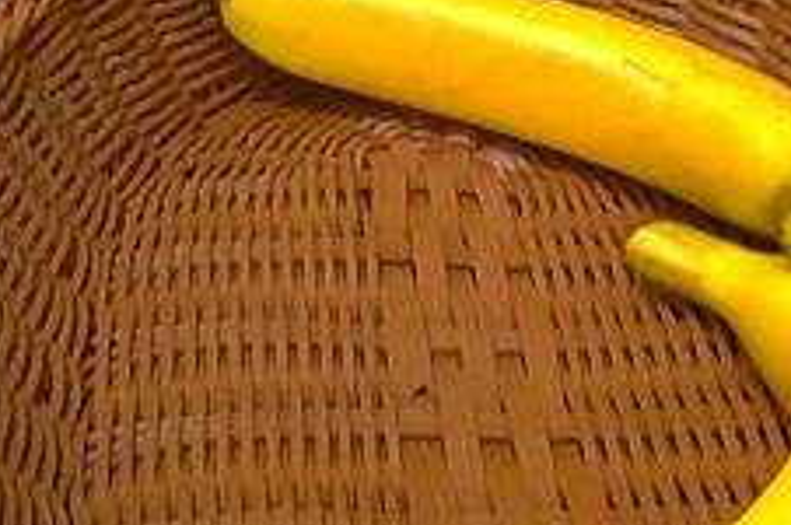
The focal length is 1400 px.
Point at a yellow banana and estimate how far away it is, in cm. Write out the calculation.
Location: (596, 85)
Endpoints: (532, 138), (579, 10)
Apparent size = sqrt((579 - 532)^2 + (138 - 10)^2) = 136 px
Actual size: about 3.7 cm
Depth = focal length * actual size / apparent size = 1400 * 3.7 / 136 = 38.1 cm
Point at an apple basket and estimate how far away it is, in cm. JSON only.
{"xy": [271, 418], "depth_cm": 30.3}
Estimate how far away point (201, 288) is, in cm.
34.2
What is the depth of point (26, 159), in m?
0.342
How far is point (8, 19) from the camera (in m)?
0.353
